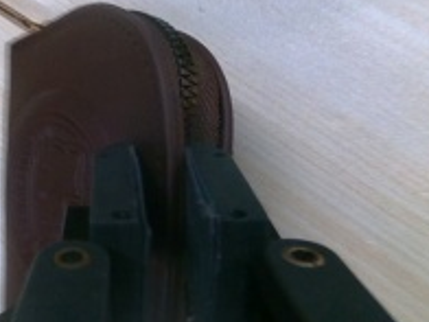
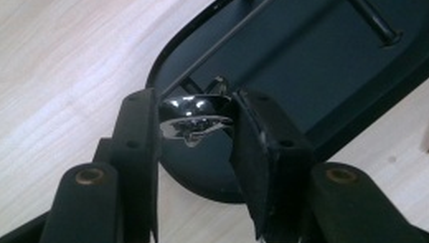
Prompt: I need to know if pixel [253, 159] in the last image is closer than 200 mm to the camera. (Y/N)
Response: Y

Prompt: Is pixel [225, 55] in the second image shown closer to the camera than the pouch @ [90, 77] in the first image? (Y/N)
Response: N

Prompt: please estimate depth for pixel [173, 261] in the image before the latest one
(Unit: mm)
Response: 97 mm

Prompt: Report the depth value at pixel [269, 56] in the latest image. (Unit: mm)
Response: 312 mm

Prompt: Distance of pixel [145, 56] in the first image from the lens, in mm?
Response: 113 mm

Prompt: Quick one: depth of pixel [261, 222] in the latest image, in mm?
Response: 86 mm

